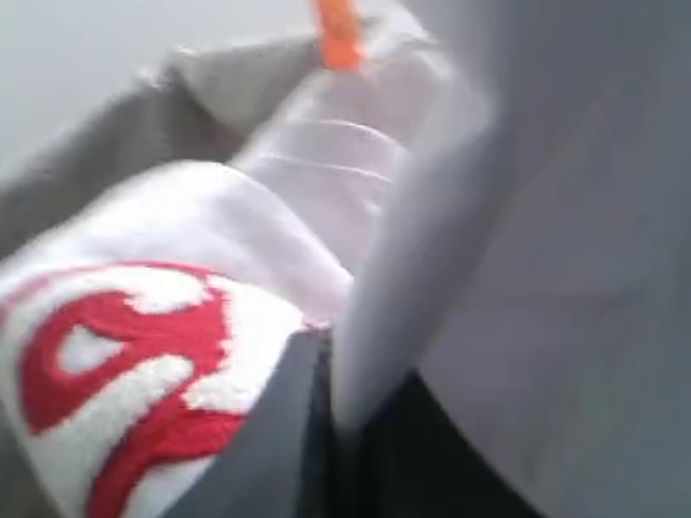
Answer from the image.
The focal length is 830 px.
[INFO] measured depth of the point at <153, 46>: 642 mm
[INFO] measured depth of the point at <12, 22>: 564 mm
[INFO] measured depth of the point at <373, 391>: 98 mm
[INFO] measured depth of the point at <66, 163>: 538 mm
